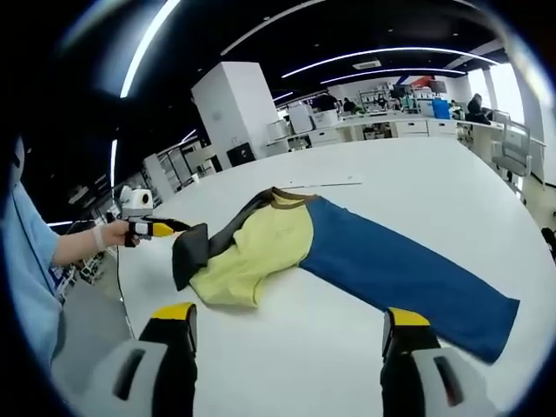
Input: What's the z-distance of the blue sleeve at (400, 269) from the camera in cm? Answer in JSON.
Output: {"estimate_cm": 19.0}
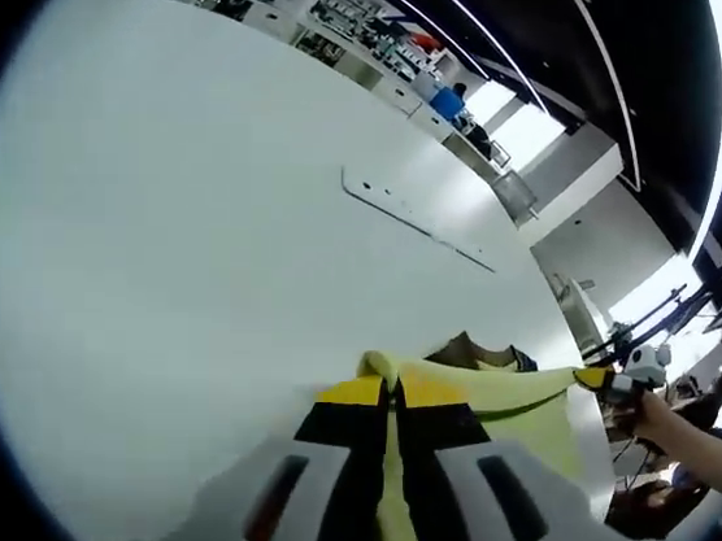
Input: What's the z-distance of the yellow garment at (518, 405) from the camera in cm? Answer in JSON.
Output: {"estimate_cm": 18.5}
